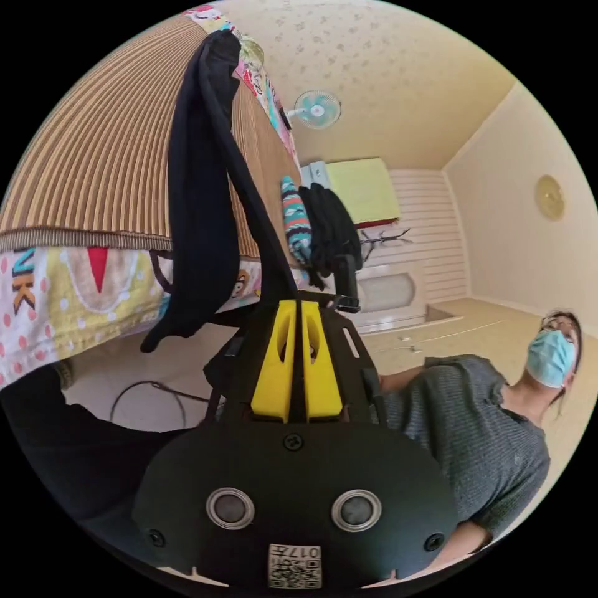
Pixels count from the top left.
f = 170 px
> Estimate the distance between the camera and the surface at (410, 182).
The image puts the surface at (410, 182) at a depth of 1.90 m.
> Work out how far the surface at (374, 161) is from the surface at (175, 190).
The real-world distance between the surface at (374, 161) and the surface at (175, 190) is approximately 2.54 m.
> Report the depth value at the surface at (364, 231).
The distance between the camera and the surface at (364, 231) comes out to 2.12 m.
